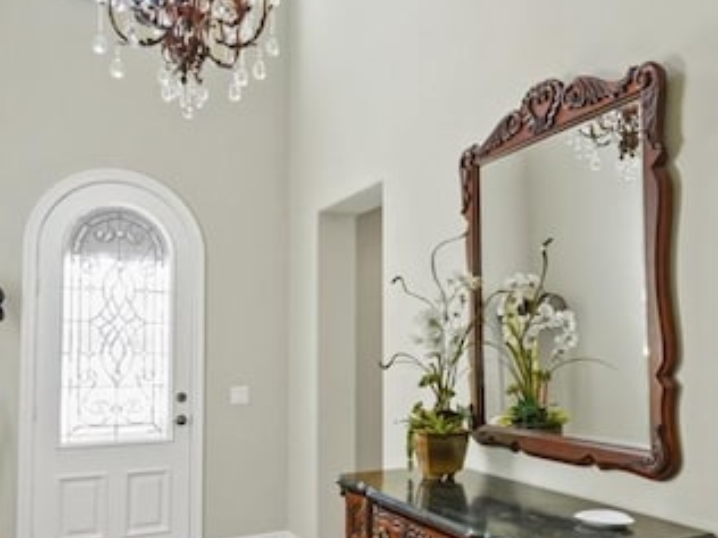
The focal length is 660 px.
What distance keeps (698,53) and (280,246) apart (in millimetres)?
3300

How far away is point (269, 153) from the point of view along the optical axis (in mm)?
4909

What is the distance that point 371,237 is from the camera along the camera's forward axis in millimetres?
4762

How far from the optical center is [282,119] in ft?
16.4

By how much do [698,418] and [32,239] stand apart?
3764mm

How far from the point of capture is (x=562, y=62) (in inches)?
97.8

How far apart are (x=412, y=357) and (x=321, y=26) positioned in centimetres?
250

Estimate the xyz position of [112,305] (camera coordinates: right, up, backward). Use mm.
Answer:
(-1618, -250, -4278)

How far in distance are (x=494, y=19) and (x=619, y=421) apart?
172 cm

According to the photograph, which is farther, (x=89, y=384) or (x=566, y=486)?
(x=89, y=384)

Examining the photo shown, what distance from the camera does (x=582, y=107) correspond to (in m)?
2.32

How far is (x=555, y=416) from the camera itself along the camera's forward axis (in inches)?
92.5

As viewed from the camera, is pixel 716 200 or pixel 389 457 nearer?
pixel 716 200

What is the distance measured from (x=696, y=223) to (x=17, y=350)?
3716 millimetres

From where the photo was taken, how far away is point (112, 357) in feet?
13.9

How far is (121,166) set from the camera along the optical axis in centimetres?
440

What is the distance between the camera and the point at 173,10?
2674mm

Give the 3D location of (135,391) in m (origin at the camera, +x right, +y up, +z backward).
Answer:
(-1.48, -0.82, -4.27)

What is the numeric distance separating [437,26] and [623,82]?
1324 millimetres

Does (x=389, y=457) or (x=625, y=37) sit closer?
(x=625, y=37)

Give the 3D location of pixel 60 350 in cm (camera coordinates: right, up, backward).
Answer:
(-188, -52, -407)

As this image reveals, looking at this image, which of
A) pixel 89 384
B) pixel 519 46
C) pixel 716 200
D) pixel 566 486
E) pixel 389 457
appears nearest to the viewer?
pixel 716 200

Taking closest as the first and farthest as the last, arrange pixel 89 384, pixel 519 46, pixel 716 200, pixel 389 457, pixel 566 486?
pixel 716 200 < pixel 566 486 < pixel 519 46 < pixel 389 457 < pixel 89 384
